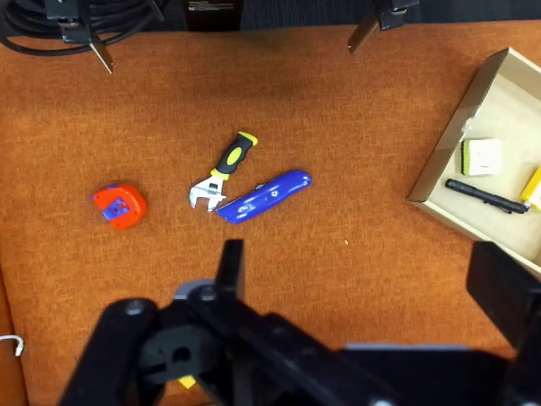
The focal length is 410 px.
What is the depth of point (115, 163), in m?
0.56
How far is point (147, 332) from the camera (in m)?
0.10
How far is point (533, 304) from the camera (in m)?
0.12
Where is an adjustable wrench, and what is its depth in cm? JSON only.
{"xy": [208, 189], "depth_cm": 56.5}
